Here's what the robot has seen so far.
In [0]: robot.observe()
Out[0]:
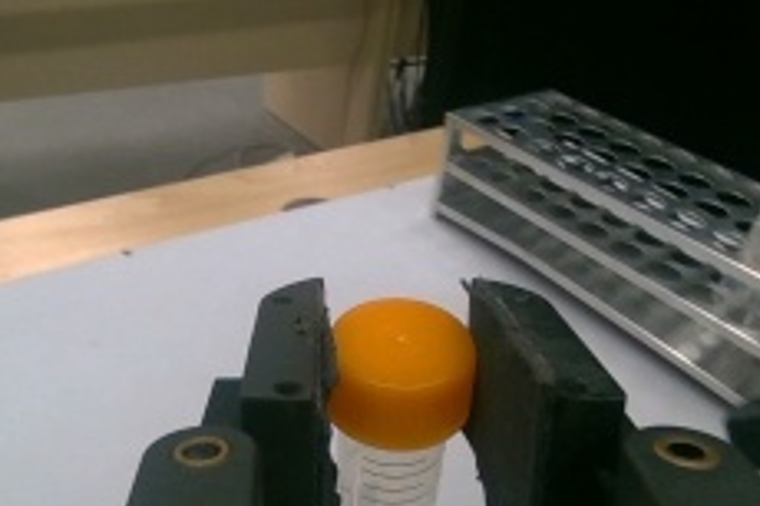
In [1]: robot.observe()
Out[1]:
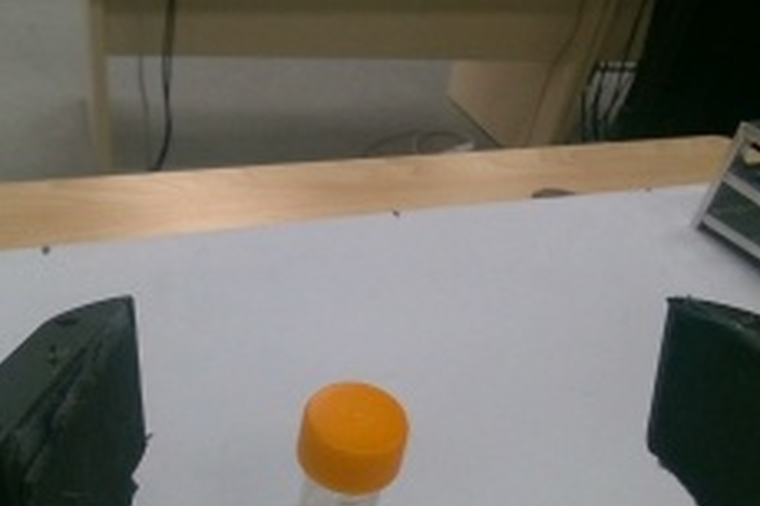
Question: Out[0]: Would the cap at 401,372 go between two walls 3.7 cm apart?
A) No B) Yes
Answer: B

